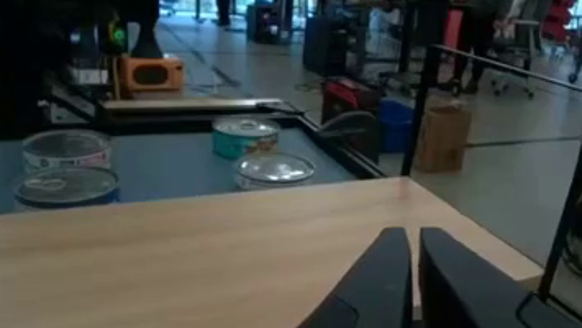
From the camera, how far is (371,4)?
14.367 feet

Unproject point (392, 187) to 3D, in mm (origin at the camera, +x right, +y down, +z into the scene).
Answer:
(99, 23, 509)

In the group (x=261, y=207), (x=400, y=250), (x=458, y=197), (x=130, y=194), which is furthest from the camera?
(x=458, y=197)

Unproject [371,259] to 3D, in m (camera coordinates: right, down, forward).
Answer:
(0.013, 0.016, 0.088)

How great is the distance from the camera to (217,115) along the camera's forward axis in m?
0.81

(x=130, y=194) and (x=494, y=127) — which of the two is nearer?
(x=130, y=194)

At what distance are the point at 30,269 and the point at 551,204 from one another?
268.2cm

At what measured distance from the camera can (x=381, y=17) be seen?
4.70 metres

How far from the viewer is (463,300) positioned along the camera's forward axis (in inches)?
2.93

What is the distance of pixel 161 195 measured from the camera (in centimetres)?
55.9

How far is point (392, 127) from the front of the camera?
3.05 m

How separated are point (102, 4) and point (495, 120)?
3.93m

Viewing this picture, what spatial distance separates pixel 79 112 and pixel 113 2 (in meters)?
0.20

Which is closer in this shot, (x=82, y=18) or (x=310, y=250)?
(x=310, y=250)

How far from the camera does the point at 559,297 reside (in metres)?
1.79

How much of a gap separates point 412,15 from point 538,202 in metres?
2.05

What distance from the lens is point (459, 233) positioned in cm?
42.3

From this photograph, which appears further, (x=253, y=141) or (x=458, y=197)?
(x=458, y=197)

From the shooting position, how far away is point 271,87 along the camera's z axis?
12.237 ft

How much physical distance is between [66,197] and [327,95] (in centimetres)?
293.9

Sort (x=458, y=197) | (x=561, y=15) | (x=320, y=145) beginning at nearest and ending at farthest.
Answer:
(x=320, y=145)
(x=458, y=197)
(x=561, y=15)

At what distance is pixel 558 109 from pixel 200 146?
177.81 inches

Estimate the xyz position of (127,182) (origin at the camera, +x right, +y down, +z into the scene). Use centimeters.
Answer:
(-16.9, 2.0, 58.5)
